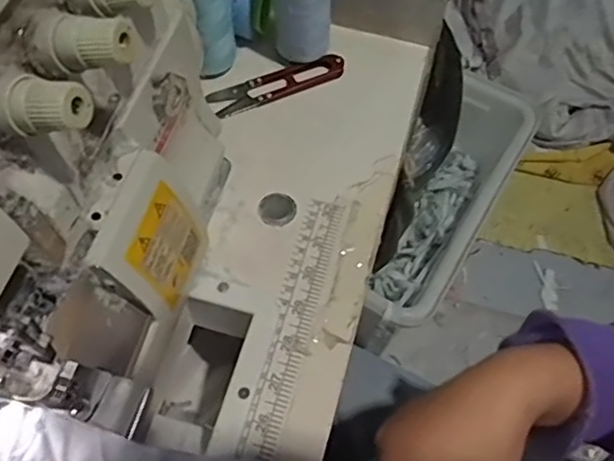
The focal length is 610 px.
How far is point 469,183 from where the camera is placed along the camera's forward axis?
1.099 metres

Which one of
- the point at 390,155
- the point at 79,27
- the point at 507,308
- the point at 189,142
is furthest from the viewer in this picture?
the point at 507,308

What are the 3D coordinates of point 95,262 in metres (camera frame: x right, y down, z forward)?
(-0.101, 0.015, 0.292)

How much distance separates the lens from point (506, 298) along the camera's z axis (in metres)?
1.274

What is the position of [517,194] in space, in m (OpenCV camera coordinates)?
(0.484, -0.083, 1.410)

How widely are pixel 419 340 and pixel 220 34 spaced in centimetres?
90.2

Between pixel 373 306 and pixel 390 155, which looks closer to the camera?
pixel 390 155

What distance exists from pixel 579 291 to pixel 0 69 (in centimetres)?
126.2

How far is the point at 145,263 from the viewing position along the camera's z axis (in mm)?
319

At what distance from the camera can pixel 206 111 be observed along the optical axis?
42.7 cm

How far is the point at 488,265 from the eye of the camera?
4.301ft

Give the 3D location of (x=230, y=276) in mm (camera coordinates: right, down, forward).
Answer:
(-51, 31, 407)

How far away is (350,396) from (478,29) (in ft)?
3.812

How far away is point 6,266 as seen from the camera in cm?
21.9

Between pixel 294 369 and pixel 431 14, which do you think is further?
pixel 431 14

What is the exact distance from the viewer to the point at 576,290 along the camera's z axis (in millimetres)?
1277

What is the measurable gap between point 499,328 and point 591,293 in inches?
7.93

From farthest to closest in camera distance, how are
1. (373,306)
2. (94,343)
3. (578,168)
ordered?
(578,168)
(373,306)
(94,343)

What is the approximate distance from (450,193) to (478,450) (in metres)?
0.766

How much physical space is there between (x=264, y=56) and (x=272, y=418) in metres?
0.293

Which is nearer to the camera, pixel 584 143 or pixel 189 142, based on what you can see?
pixel 189 142

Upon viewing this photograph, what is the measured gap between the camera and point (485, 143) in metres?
1.140

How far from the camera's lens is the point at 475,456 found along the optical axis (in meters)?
0.341
